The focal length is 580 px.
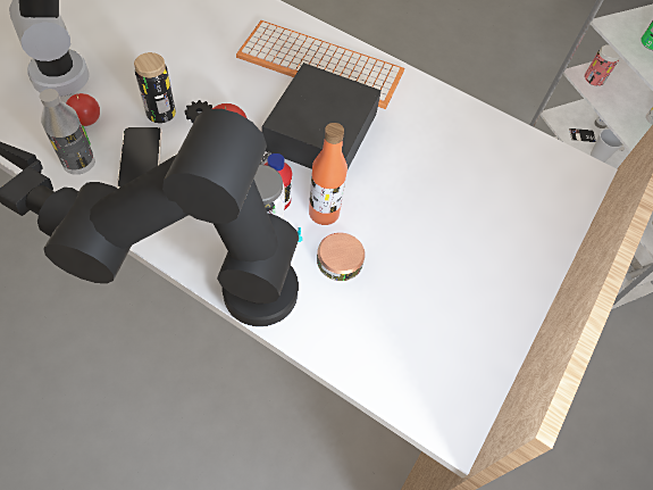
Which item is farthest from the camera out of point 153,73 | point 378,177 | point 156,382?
point 156,382

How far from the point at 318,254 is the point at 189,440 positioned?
1.013m

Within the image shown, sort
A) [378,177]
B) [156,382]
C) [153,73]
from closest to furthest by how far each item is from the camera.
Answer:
[153,73], [378,177], [156,382]

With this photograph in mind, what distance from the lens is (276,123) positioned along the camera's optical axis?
44.42 inches

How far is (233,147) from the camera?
705 mm

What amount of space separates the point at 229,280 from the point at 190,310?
115.5 centimetres

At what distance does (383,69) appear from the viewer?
1306mm

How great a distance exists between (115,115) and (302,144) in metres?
0.404

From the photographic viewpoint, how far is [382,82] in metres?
1.285

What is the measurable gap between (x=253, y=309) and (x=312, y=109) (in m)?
0.429

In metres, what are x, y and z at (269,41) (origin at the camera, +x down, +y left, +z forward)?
(-0.462, 0.129, 1.325)

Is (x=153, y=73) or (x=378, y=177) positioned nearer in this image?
(x=153, y=73)

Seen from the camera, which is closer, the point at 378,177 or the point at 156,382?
the point at 378,177

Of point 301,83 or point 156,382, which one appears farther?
point 156,382

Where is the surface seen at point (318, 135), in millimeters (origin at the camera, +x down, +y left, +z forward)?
(-209, 15, 1120)

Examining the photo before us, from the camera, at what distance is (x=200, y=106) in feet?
4.001

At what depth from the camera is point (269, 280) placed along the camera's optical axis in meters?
0.855

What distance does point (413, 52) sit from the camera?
8.950 ft

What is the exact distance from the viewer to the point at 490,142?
1241 mm

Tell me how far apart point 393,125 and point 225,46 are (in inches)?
17.00

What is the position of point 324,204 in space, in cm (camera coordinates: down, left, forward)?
(-7.3, 0.4, 104.3)

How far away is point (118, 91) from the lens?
123.6 cm

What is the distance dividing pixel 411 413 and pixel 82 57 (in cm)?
97.6
